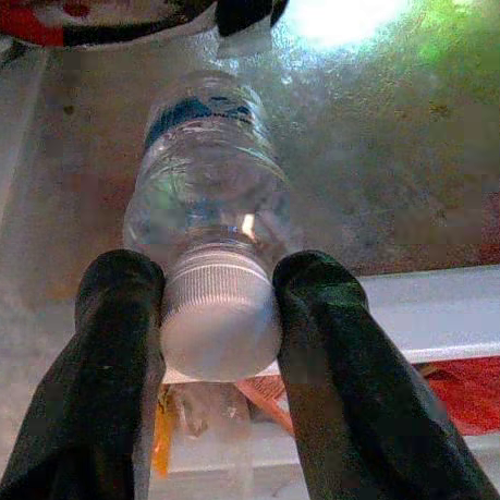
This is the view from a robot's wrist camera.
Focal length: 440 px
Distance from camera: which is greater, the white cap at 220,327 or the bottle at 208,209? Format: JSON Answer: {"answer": "bottle"}
